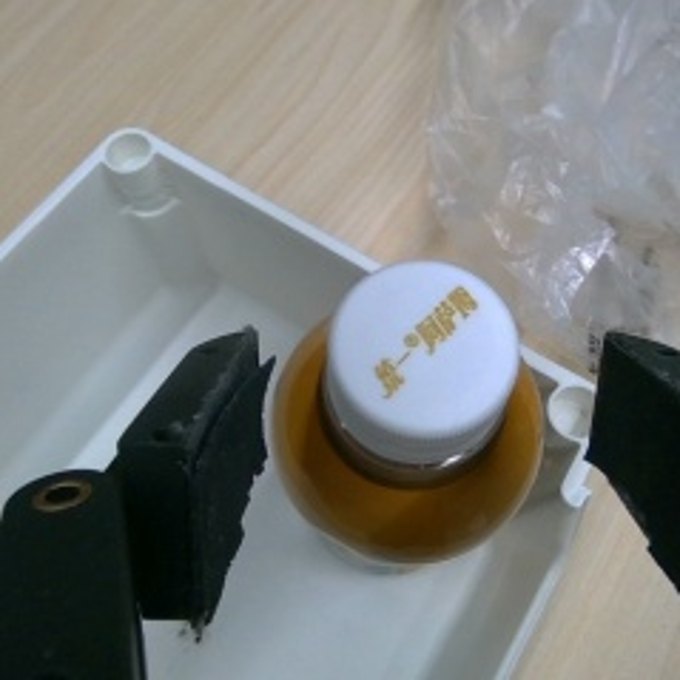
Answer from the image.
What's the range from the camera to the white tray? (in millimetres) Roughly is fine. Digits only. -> 260
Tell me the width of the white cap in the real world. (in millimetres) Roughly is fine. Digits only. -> 29
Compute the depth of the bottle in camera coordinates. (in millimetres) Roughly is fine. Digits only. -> 90
